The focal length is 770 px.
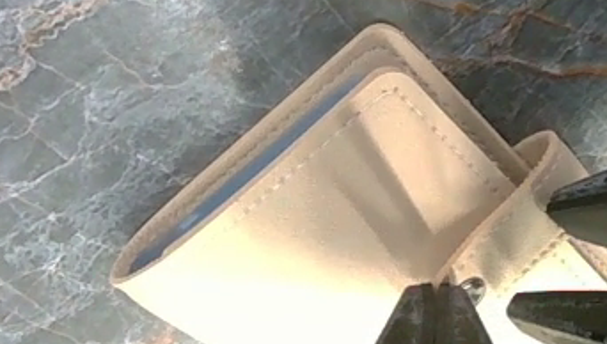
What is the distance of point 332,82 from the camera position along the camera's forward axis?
0.146m

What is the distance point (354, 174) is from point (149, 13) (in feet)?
0.151

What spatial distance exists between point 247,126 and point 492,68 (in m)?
0.050

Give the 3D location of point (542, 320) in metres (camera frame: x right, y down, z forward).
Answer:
(0.042, 0.026, 0.129)

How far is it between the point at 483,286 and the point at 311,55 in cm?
5.7

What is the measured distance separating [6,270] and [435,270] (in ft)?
0.302

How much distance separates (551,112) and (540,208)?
0.068 ft

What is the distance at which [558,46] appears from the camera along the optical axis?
0.146 m

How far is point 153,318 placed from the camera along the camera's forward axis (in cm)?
18.5

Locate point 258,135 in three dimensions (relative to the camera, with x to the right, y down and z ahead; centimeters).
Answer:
(-0.8, -0.7, 15.5)

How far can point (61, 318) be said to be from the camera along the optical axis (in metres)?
0.185

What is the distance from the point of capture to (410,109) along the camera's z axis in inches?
5.56

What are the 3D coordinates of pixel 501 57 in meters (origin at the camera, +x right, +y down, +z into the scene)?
(0.039, -0.023, 0.148)

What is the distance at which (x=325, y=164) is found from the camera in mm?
145

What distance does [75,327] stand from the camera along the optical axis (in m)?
0.187

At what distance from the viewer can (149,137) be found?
0.521 ft

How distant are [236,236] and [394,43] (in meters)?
0.048

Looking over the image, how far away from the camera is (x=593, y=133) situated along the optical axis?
0.514ft
